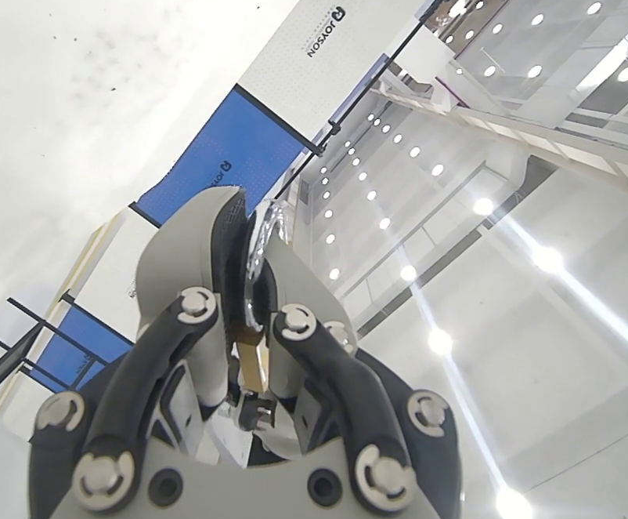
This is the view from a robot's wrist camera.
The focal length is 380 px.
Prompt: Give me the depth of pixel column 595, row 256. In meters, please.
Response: 7.710 m

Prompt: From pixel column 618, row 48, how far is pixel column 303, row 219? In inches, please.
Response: 338.1 in

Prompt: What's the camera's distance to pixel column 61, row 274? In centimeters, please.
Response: 377.5 cm

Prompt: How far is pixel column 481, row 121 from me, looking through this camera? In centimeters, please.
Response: 979.8 cm

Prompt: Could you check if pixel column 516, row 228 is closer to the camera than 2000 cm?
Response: yes

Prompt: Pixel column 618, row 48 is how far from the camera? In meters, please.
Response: 8.134 m

